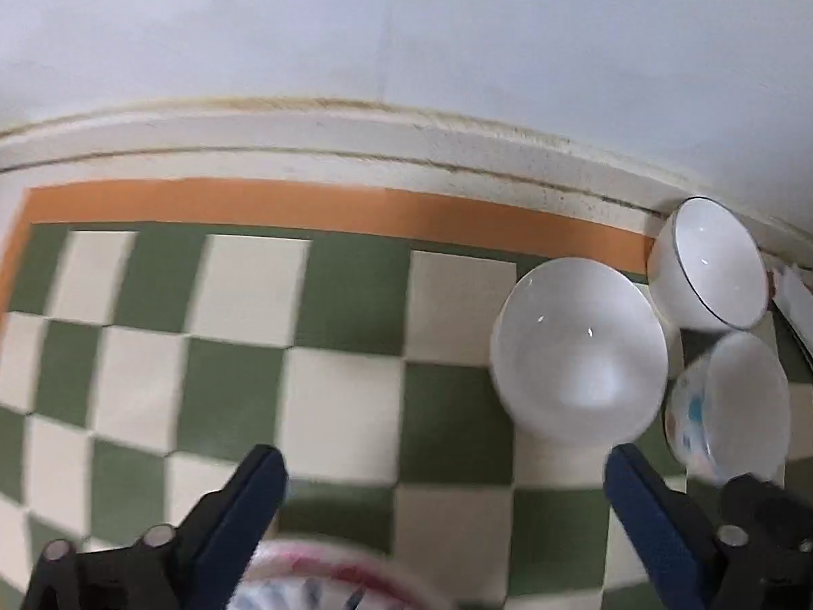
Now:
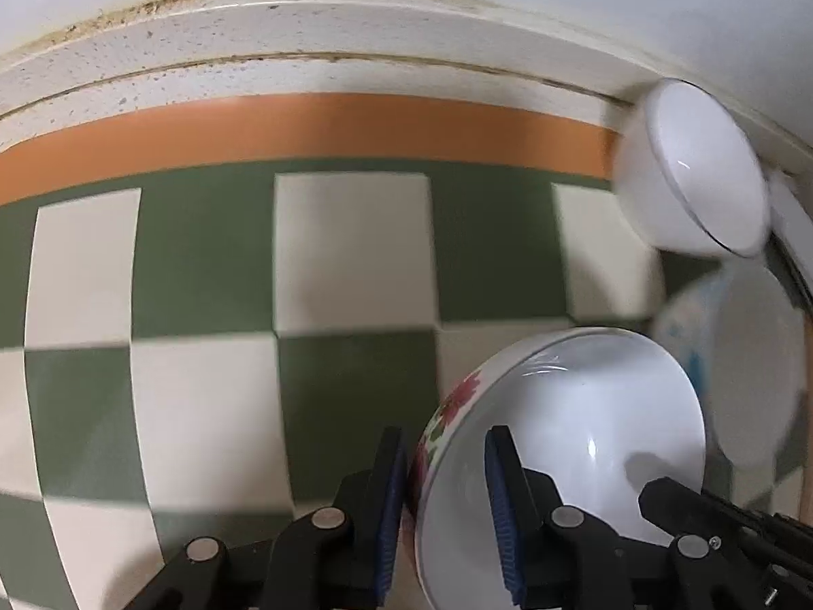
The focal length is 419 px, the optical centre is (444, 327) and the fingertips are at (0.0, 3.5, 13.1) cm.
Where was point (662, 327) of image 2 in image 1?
[678, 383]
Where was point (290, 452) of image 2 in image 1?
[402, 445]
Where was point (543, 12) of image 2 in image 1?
[603, 147]
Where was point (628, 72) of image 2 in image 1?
[665, 191]
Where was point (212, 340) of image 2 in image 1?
[354, 357]
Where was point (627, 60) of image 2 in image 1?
[664, 182]
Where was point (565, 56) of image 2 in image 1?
[617, 180]
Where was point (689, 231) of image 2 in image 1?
[699, 310]
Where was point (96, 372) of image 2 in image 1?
[252, 365]
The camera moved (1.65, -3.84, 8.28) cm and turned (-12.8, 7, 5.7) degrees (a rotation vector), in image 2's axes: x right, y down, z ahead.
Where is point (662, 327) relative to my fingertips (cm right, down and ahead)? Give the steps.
Match in image 1: (678, 383)
Lens distortion: too large to triangulate
Estimated depth ≈ 22.0 cm
Right of the camera ≈ 12.6 cm
Down from the camera ≈ 0.0 cm
From the fingertips = (right, down, depth) - fingertips = (12.6, 0.0, 22.0) - (0.0, 3.5, 13.1) = (12.6, -3.5, 8.9) cm
Between the fingers? no
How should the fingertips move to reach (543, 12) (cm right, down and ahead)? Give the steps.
Match in image 1: (603, 147)
Lens distortion: too large to triangulate
Estimated depth ≈ 18.8 cm
Right of the camera ≈ 5.7 cm
Down from the camera ≈ -18.3 cm
From the fingertips = (right, down, depth) - fingertips = (5.7, -18.3, 18.8) - (0.0, 3.5, 13.1) = (5.7, -21.8, 5.7) cm
Between the fingers? no
